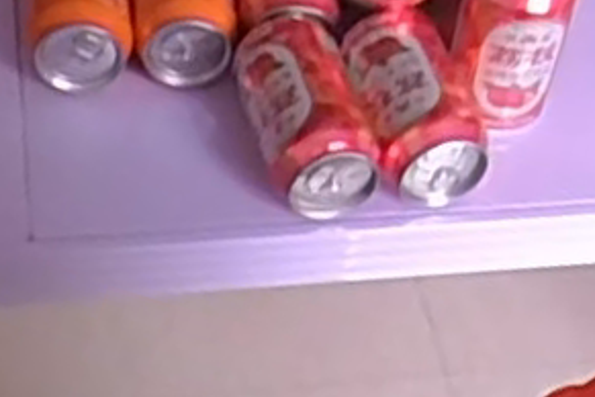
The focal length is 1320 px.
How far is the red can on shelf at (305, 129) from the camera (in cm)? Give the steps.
Opposite edges: (267, 20), (344, 215)
Real size ≈ 12.3 cm
Size in pixels = √((344 - 267)² + (215 - 20)²) = 210 px
Depth = focal length · real size / size in pixels = 1320 · 12.3 / 210 = 77.3 cm
